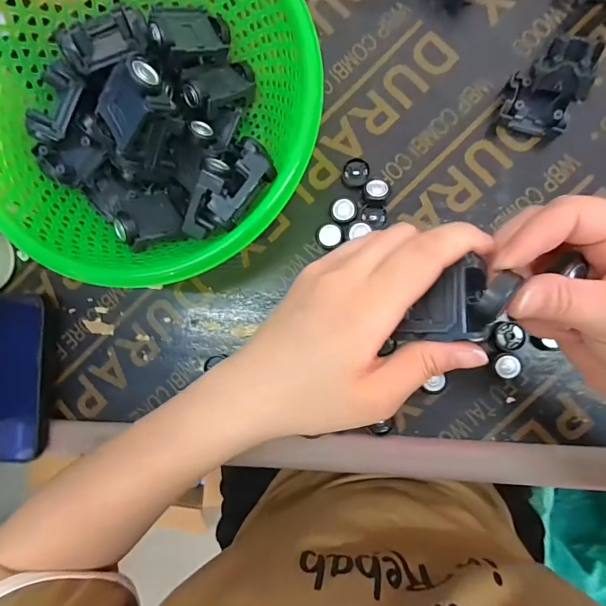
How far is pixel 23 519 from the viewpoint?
254 mm

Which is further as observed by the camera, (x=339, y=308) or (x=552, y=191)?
(x=552, y=191)

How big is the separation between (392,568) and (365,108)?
0.353 metres

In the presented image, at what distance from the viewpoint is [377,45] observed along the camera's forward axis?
1.188 ft

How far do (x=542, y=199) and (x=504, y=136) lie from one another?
2.47 inches

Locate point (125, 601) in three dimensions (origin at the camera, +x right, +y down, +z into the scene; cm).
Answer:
(-10.7, 18.0, 23.5)

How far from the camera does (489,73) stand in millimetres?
356

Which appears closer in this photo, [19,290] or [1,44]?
[1,44]

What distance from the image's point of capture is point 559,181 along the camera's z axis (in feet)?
1.128

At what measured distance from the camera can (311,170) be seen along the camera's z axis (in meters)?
0.360

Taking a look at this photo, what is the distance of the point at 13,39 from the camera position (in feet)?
0.993

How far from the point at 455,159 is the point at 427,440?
242 millimetres

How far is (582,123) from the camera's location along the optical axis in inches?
13.53

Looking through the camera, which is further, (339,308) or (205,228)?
(205,228)

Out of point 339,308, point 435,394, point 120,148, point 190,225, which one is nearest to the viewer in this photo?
point 339,308

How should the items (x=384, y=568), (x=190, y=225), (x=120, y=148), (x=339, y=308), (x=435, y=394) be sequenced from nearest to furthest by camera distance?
(x=339, y=308)
(x=384, y=568)
(x=120, y=148)
(x=190, y=225)
(x=435, y=394)

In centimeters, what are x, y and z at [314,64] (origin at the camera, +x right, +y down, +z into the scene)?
(0.7, -15.8, 26.9)

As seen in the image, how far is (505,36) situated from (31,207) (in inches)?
16.36

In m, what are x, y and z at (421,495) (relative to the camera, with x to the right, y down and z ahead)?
(0.099, 0.164, 0.342)

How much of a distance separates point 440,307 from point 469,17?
315 millimetres

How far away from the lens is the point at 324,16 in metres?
0.365

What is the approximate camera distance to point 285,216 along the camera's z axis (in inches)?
14.26

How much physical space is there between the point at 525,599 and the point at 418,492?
13.0cm
